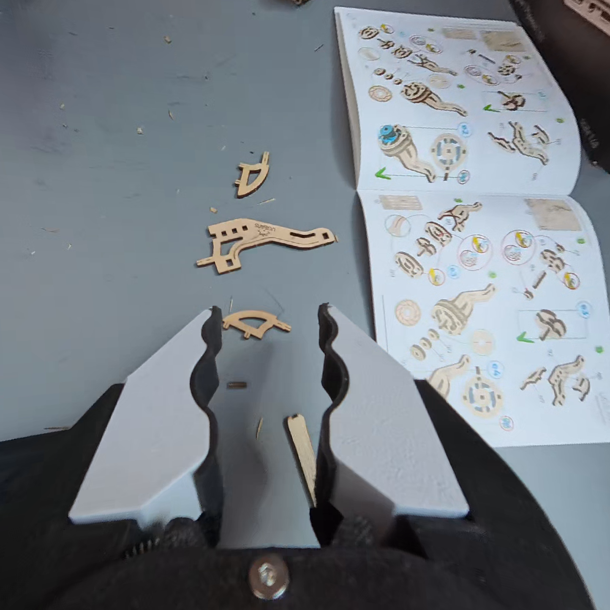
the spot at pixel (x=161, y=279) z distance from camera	178 millimetres
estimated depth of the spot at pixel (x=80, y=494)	58 millimetres
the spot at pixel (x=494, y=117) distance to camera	236 millimetres
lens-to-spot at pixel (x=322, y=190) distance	217 millimetres
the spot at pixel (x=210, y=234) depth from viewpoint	192 millimetres
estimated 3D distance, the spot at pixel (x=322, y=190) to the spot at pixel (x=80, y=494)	197 millimetres
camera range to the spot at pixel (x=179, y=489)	61 millimetres
